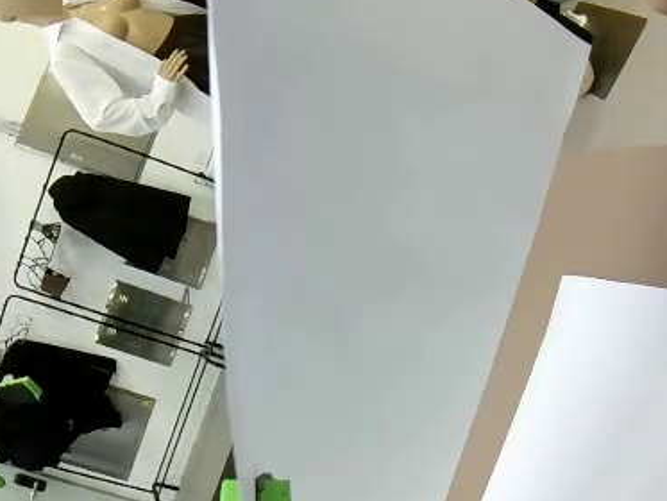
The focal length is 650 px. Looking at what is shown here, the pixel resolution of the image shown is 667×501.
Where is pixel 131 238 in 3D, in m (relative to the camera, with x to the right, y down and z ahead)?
(-1.238, -0.085, 3.846)

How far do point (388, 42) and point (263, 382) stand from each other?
0.256 feet

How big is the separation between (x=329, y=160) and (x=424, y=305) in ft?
0.16

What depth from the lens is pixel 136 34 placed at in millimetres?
1908

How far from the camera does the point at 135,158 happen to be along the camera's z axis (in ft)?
13.48

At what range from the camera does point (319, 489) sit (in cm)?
15.2

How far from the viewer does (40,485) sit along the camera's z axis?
4047 millimetres

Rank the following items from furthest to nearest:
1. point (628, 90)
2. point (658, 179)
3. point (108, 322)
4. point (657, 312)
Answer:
point (108, 322) → point (628, 90) → point (658, 179) → point (657, 312)

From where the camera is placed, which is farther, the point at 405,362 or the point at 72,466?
the point at 72,466

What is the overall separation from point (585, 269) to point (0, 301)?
4216 millimetres

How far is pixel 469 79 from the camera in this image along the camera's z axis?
6.09 inches

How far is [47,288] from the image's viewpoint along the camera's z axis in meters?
3.94

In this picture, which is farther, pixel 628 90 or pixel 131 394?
pixel 131 394

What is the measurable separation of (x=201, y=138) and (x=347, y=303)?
4.22 meters

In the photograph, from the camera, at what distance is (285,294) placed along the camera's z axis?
132 mm

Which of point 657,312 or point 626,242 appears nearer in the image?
point 657,312

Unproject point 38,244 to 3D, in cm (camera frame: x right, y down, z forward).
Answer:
(-190.2, -7.2, 388.7)

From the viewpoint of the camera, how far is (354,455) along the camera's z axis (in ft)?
0.52

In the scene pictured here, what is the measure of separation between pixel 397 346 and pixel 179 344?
4.38 metres

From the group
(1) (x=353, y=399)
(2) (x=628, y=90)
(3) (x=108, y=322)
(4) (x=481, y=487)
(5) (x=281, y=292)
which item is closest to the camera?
(5) (x=281, y=292)

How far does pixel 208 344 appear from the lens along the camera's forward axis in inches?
174.28

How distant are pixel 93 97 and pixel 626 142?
153.5 centimetres

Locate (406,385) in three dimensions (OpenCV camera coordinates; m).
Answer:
(0.019, 0.034, 0.164)
